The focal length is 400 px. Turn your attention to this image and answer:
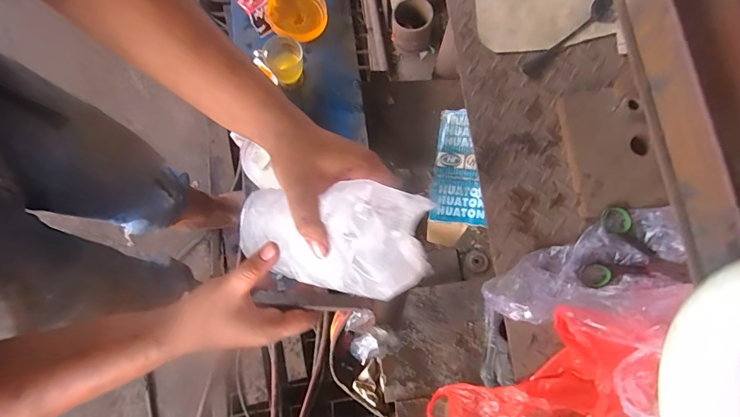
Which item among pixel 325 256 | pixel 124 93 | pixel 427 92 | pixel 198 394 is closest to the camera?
pixel 325 256

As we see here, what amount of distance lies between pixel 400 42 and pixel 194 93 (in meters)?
1.24

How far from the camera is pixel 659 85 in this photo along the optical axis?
252 millimetres

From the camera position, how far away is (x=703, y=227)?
0.23m

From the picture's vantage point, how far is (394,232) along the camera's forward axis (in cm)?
26.9

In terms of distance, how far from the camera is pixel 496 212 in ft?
1.64

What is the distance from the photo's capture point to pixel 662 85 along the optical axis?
24.9cm

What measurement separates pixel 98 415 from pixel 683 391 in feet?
4.78

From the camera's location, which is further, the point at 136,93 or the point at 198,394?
the point at 136,93

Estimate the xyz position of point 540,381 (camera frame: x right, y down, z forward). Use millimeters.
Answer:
(193, 195, 448)

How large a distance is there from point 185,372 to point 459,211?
3.036 feet

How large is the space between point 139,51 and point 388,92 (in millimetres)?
724

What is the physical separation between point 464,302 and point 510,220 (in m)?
0.44

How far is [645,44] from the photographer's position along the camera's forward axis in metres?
0.26

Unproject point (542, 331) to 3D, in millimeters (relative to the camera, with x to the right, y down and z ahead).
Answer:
(201, 142, 461)

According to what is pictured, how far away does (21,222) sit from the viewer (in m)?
0.51

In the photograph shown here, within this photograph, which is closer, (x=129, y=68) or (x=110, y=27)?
(x=110, y=27)

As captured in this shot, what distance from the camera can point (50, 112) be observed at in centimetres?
53.2

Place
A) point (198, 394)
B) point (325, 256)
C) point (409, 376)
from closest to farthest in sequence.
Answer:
point (325, 256)
point (409, 376)
point (198, 394)

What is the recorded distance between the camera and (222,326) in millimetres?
375

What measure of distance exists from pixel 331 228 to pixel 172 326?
18.0cm

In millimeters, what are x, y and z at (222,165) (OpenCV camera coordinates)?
(-498, -144, 1334)

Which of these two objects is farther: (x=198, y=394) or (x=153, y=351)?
(x=198, y=394)
